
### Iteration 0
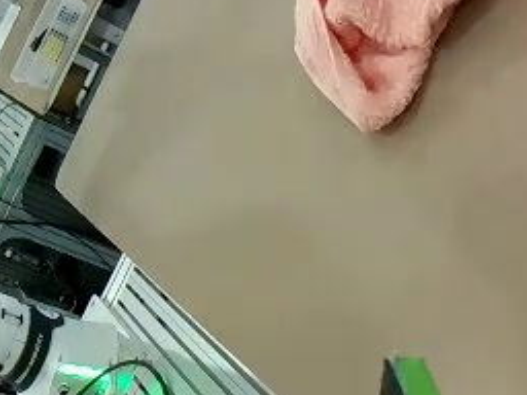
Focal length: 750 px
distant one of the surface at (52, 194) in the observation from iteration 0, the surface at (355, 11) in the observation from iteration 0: The surface at (52, 194) in the observation from iteration 0

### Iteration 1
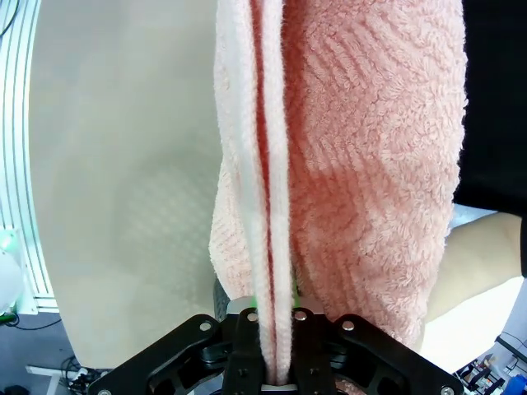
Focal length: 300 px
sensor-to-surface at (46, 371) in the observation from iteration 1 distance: 1.400 m
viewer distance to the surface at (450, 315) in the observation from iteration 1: 0.884 m
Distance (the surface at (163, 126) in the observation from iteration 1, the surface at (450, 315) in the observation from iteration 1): 1.085 m
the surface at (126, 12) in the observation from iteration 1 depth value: 0.401 m
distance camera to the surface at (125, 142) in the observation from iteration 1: 0.463 m
